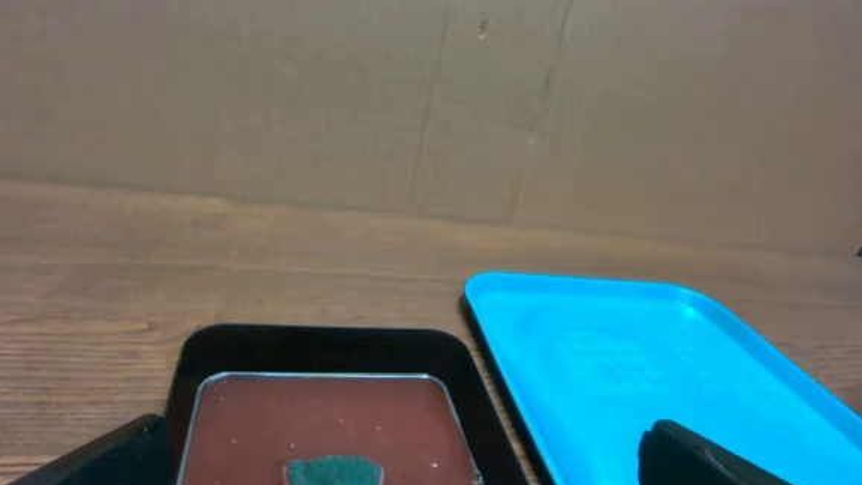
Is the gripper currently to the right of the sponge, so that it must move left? Yep.
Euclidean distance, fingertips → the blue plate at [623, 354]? 40.2 cm.
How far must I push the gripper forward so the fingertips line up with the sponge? 10.2 cm.
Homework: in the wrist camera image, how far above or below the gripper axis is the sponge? Down by 13.3 cm.
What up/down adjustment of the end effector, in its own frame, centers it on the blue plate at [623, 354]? Down by 19.1 cm.
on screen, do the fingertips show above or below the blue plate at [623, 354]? Below.
